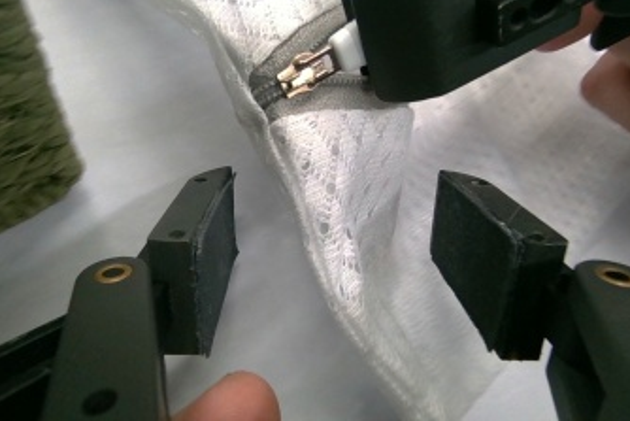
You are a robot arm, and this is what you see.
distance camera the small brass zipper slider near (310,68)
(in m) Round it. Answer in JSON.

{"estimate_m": 0.08}

